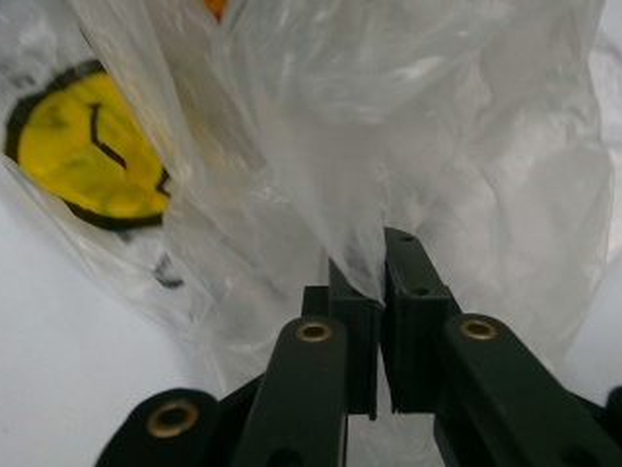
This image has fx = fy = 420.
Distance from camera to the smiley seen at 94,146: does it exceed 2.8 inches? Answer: yes
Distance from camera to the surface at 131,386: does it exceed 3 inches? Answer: yes
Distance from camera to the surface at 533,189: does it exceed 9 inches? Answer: no
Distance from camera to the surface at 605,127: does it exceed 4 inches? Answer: yes
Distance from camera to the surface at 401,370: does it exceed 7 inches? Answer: no
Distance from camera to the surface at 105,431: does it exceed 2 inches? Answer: yes
